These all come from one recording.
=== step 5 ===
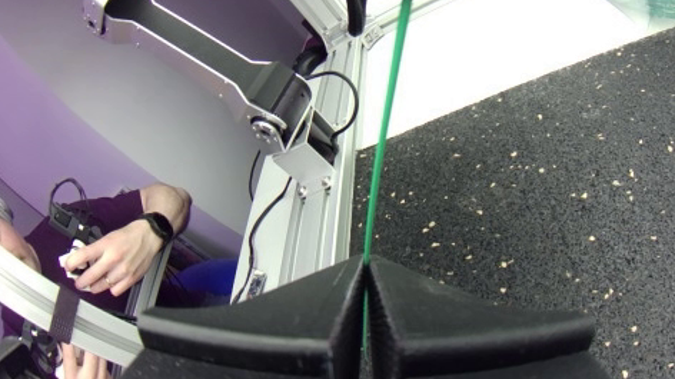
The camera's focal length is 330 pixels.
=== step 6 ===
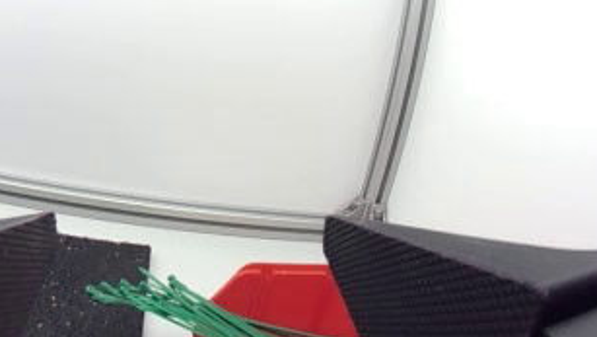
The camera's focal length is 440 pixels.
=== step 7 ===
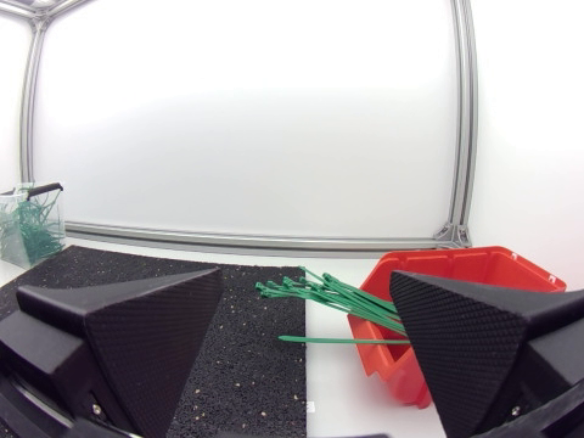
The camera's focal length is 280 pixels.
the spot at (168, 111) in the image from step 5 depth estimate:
135.3 cm
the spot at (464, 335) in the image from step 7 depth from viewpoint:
6.1 cm
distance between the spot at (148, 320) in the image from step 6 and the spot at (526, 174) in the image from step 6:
46.7 cm
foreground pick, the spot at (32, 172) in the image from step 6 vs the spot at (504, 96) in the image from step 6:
the spot at (504, 96) in the image from step 6
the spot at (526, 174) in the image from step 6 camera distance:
47.3 cm
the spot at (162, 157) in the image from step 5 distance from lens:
127.7 cm
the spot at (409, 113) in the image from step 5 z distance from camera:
42.7 cm
